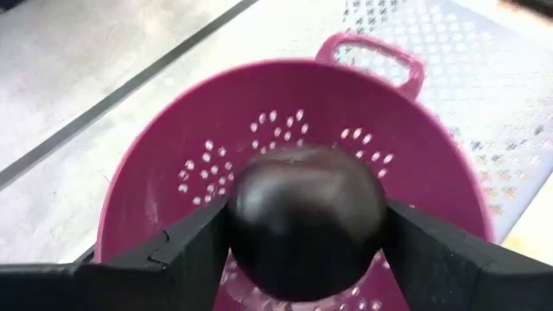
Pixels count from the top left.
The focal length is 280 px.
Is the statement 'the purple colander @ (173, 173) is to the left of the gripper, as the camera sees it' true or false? true
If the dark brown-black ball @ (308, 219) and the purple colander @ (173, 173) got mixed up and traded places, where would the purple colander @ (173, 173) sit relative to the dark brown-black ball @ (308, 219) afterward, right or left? right
